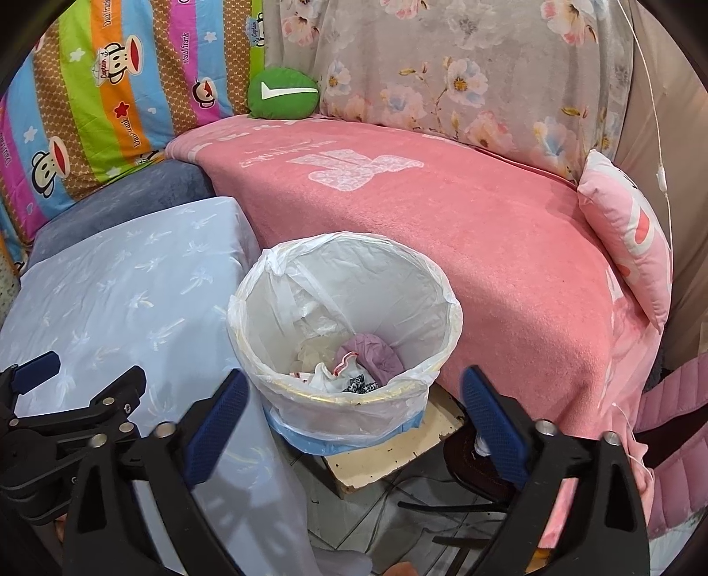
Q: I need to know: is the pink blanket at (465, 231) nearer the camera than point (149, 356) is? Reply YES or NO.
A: NO.
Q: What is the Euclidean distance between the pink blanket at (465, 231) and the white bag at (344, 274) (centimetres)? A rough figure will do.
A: 19 centimetres.
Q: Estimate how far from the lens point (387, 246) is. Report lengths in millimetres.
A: 369 millimetres.
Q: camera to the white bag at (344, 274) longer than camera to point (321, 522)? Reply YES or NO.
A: NO.
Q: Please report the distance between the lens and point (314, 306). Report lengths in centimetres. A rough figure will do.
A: 42 centimetres.
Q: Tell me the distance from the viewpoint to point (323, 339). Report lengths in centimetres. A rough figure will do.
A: 47 centimetres.
